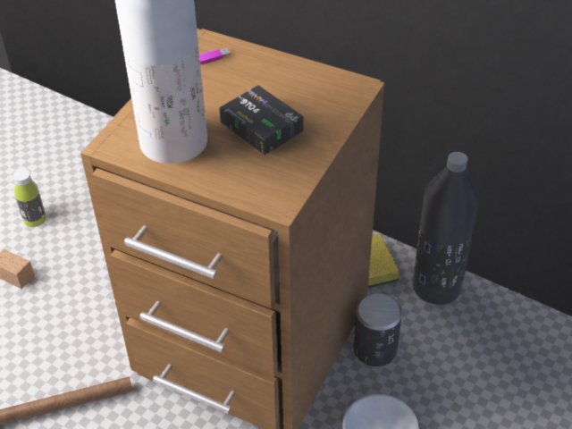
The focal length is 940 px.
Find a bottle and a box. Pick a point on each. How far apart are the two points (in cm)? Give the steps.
Bottle: pixel (445, 232), depth ≈ 151.7 cm
Box: pixel (261, 119), depth ≈ 120.9 cm
Difference in the image plane ≈ 32.7 cm
Depth difference = 151.7 − 120.9 = 30.8 cm
Total distance = √(difference in the image plane² + depth difference²) = √(32.7² + 30.8²) = 44.9 cm
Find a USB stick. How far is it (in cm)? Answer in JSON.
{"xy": [214, 55], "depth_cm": 133.5}
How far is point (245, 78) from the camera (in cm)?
131.0
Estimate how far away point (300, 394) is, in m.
1.43
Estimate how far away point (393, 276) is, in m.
1.68
